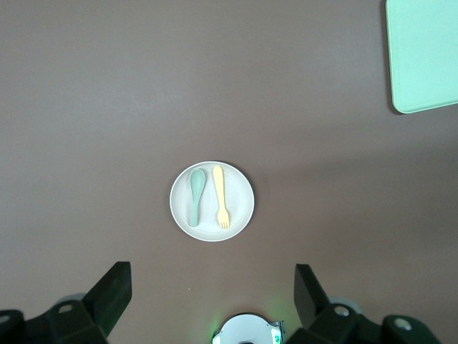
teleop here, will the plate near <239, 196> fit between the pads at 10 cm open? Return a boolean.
false
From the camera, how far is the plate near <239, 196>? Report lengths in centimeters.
The plate near <239, 196> sits about 67.5 cm away.
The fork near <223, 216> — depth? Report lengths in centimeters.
67.7 cm, roughly.
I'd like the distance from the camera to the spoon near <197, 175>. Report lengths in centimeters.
65.6 cm.
